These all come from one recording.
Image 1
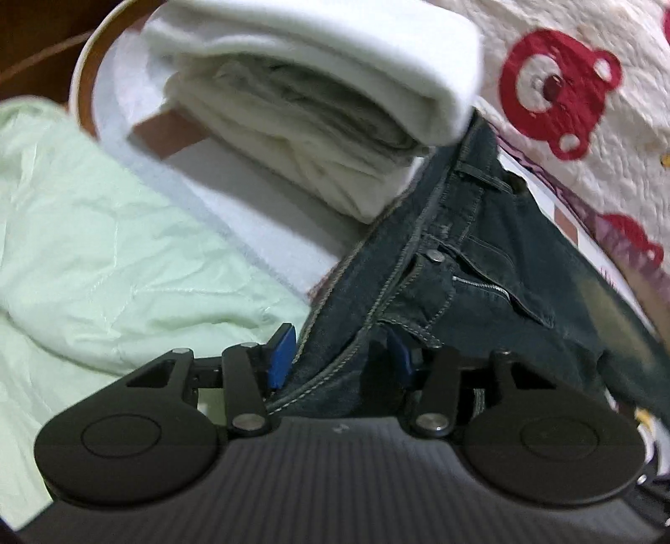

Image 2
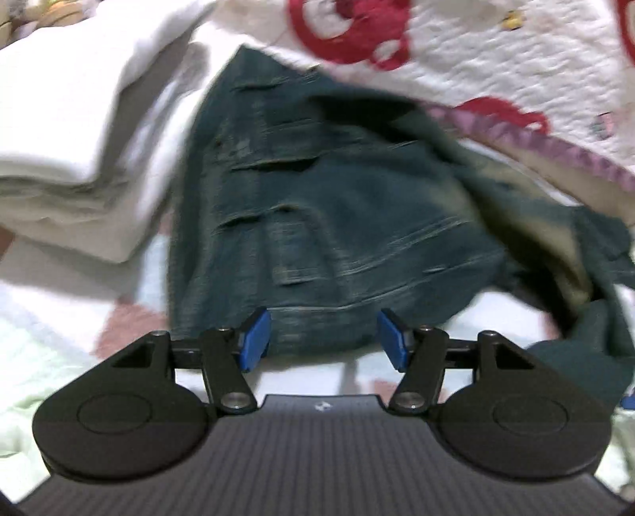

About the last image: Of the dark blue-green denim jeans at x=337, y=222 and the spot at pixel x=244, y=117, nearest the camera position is the dark blue-green denim jeans at x=337, y=222.
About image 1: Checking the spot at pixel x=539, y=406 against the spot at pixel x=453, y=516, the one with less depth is the spot at pixel x=453, y=516.
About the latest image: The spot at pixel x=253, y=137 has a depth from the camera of 282mm.
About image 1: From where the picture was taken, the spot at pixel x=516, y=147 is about 488mm away.
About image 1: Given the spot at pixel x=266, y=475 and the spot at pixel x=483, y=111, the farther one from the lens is the spot at pixel x=483, y=111.
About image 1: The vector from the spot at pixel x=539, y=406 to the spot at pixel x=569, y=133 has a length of 571mm.
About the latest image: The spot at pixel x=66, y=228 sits 174mm from the camera.
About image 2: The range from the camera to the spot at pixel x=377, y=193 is 258mm.
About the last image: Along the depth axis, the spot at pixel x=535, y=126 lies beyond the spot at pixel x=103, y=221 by 224mm.
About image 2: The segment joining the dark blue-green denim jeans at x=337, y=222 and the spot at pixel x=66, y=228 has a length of 229mm.
